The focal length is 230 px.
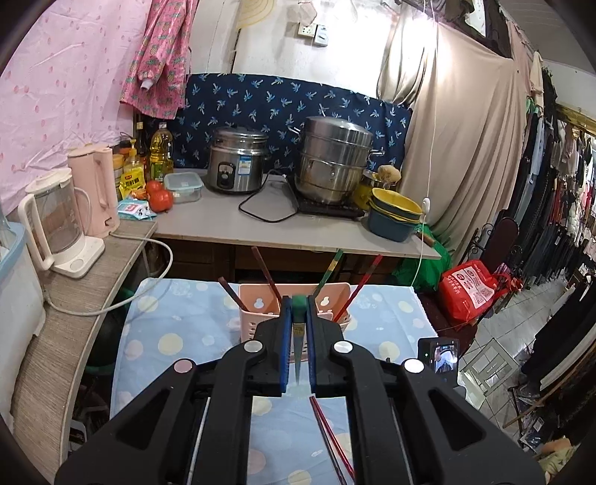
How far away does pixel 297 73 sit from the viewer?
3.161ft

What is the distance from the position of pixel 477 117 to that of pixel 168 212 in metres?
1.537

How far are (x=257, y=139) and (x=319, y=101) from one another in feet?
1.349

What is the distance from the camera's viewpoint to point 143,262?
60.7 centimetres

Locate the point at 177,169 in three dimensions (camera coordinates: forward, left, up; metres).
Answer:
(1.061, 0.647, 0.385)

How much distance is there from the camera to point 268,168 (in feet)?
3.834

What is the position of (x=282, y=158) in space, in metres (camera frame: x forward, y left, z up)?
(1.142, 0.084, 0.435)

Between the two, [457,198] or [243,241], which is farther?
[457,198]

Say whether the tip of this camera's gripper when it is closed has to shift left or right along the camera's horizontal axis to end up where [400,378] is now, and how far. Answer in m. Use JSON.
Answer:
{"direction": "right", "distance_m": 0.034}

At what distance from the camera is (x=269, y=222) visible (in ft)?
2.508

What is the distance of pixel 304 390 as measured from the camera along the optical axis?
0.340 m

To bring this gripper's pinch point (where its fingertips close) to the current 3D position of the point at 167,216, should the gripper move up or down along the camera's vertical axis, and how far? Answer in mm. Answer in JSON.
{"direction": "up", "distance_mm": 121}

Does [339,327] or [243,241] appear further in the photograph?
[243,241]

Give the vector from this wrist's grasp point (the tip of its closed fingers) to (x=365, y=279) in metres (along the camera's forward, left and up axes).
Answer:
(0.252, -0.117, -0.029)

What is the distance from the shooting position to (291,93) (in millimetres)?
925

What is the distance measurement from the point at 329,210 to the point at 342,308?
1.773 ft

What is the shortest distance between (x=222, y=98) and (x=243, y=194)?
501mm

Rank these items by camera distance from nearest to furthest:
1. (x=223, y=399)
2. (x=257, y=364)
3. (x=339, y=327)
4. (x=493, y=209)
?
(x=223, y=399) → (x=257, y=364) → (x=339, y=327) → (x=493, y=209)

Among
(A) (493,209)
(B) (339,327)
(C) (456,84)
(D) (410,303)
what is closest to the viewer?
(B) (339,327)

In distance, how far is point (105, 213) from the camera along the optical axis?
1.467 feet

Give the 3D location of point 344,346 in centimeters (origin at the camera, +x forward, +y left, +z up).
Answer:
(7.7, -1.7, -3.8)

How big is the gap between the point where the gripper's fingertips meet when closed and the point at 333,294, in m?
0.279

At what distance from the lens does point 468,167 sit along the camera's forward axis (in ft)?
3.232

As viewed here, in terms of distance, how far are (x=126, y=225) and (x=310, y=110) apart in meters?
0.933

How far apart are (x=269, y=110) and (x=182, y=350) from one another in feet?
3.376

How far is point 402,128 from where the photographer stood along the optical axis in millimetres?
1027

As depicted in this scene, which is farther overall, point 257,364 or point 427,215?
point 427,215
